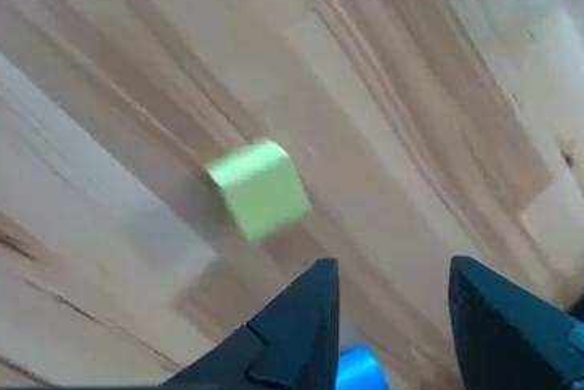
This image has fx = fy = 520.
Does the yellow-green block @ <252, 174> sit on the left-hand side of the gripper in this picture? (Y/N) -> Y.
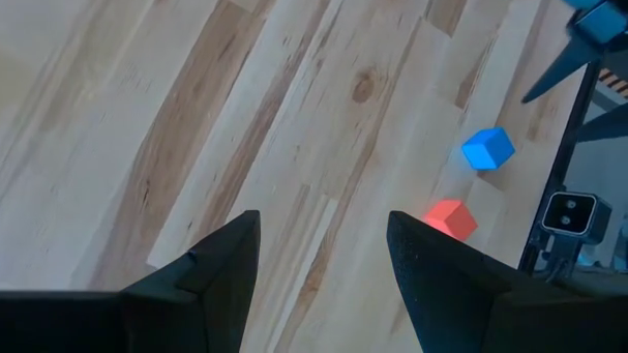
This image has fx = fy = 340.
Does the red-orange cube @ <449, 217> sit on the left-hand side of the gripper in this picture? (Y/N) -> N.
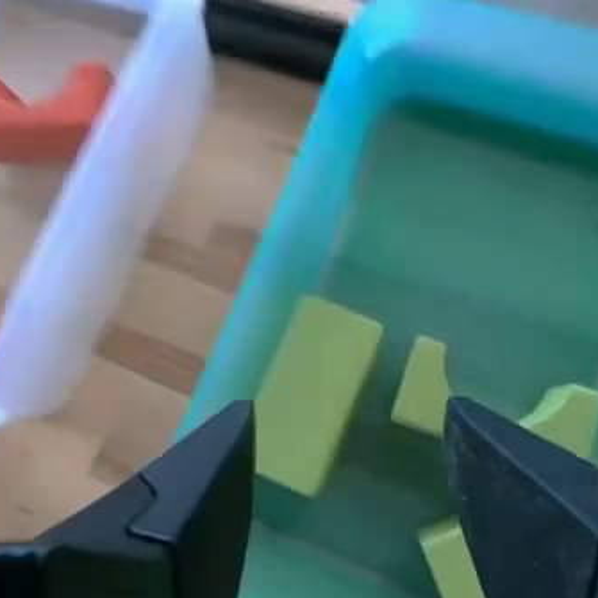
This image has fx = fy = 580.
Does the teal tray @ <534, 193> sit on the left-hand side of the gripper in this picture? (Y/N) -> N.
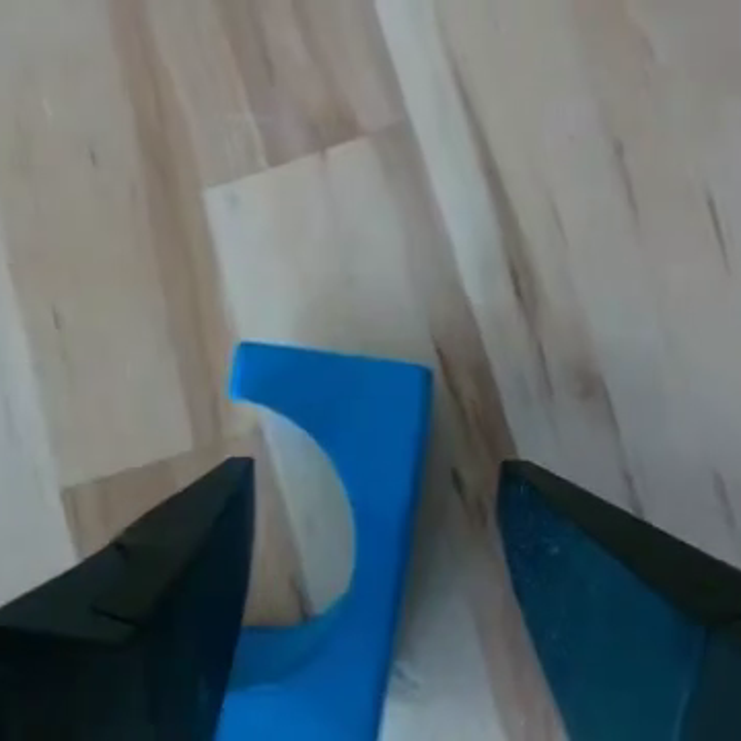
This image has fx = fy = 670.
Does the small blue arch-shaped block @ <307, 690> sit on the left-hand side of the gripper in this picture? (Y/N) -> Y.
